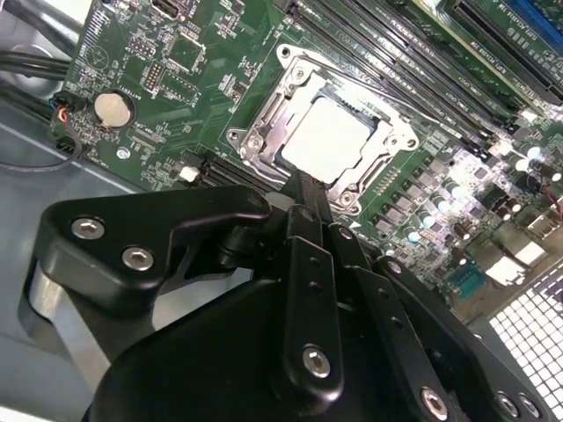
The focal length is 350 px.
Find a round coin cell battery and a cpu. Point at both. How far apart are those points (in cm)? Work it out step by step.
Round coin cell battery: pixel (113, 109), depth ≈ 19.8 cm
Cpu: pixel (330, 140), depth ≈ 20.8 cm
Offset across the image ≈ 12.7 cm
Depth offset = 20.8 - 19.8 = 1.0 cm
Distance = √(offset across the image² + depth offset²) = √(12.7² + 1.0²) = 12.7 cm
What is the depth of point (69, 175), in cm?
20.3
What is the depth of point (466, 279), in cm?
26.4
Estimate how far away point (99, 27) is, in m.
0.184
